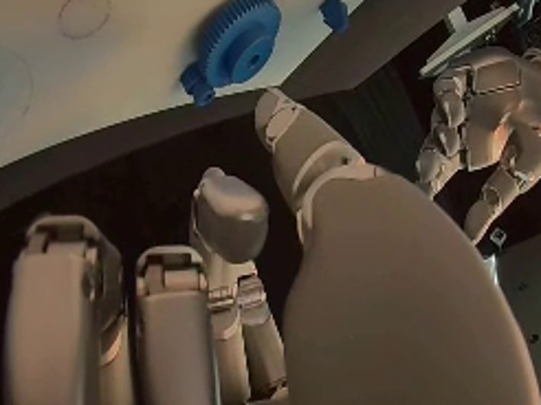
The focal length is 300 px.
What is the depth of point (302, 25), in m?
0.245
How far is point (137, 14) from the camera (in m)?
0.119
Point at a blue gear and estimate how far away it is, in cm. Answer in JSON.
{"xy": [238, 42], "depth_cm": 17.0}
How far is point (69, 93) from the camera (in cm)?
12.7
